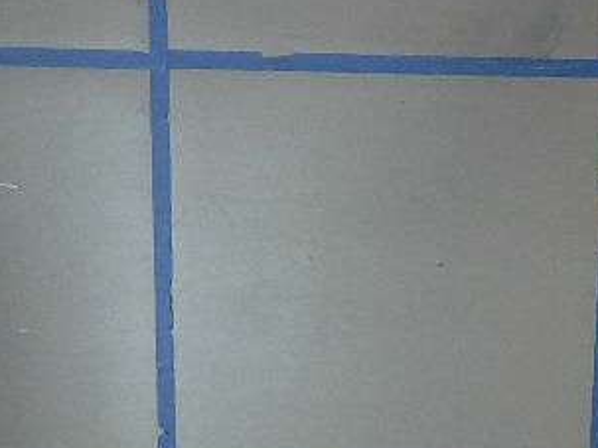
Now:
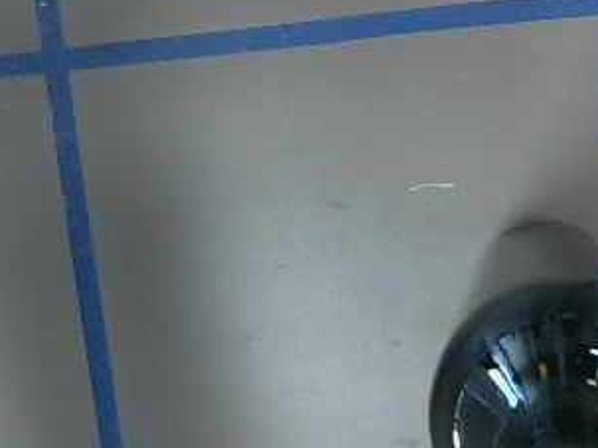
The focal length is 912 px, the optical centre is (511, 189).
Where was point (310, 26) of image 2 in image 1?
out of view
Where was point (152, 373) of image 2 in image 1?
out of view
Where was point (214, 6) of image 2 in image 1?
out of view
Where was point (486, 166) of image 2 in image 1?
[43, 175]
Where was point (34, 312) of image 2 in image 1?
out of view
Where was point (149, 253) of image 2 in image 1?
out of view
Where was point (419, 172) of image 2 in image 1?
out of view
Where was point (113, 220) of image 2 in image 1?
out of view
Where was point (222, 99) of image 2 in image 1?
out of view
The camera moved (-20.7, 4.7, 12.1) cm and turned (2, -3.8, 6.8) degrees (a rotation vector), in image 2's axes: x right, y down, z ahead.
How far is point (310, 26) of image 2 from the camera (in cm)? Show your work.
In image 1: out of view, so can't triangulate
Depth by eye ≈ 38.0 cm
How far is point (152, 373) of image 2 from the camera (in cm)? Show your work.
In image 1: out of view, so can't triangulate
Depth by eye ≈ 39.9 cm
